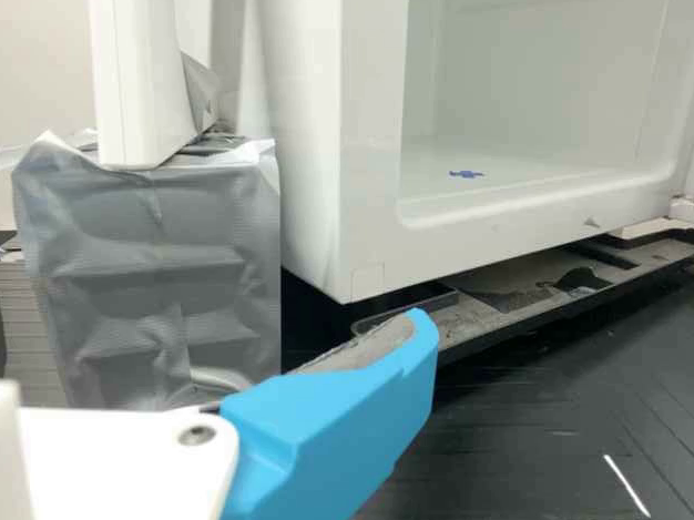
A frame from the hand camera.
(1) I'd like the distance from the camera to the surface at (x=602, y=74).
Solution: around 39.7 centimeters
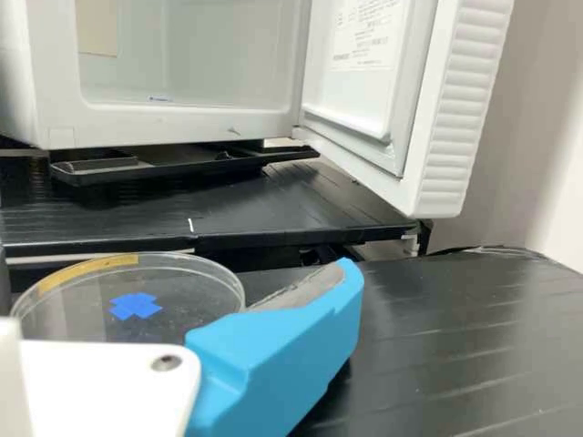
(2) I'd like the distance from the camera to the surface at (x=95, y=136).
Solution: around 34.0 centimeters
